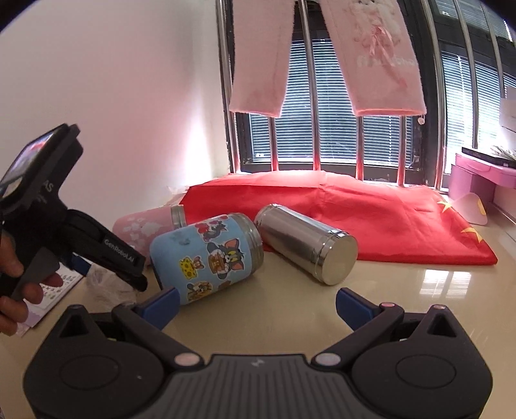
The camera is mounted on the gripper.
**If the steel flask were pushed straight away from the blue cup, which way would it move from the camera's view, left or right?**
right

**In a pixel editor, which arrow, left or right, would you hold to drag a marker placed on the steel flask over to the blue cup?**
left

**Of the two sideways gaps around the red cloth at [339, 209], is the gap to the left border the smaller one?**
no

